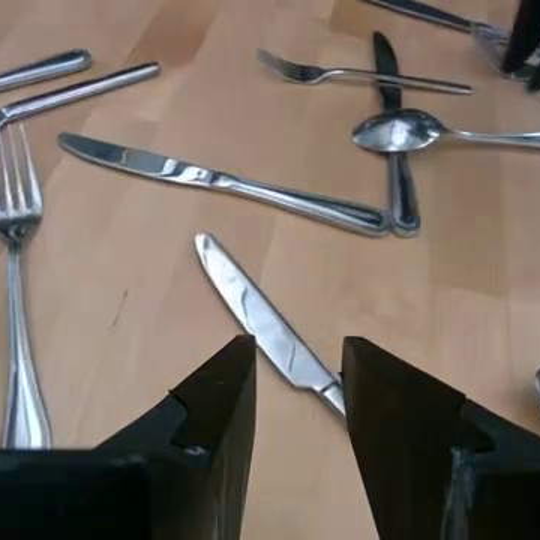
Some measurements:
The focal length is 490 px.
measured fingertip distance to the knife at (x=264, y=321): 6 inches
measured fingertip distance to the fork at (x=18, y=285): 8 inches
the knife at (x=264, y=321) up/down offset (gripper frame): down 2 inches
